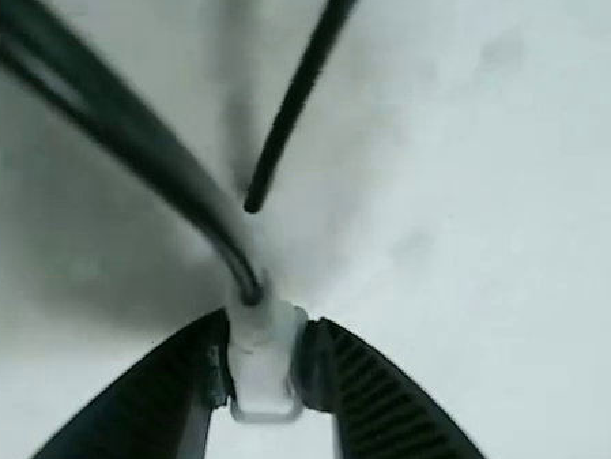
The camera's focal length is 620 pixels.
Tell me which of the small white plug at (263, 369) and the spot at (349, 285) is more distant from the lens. The spot at (349, 285)
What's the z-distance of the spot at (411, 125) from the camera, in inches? 4.9in
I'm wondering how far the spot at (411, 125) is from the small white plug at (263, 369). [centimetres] 5.7cm
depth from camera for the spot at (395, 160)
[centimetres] 12.9cm
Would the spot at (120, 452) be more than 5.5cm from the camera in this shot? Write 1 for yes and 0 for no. 1
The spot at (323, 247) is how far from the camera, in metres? 0.133m
